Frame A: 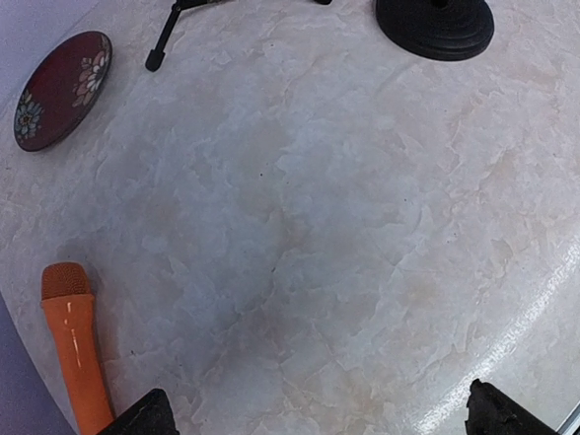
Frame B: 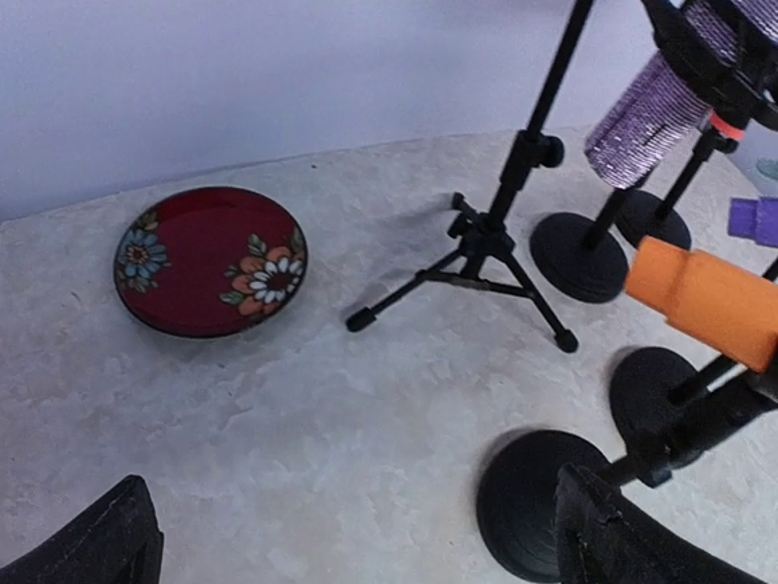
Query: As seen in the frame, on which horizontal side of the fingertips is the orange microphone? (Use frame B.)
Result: right
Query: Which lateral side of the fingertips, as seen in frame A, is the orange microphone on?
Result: left
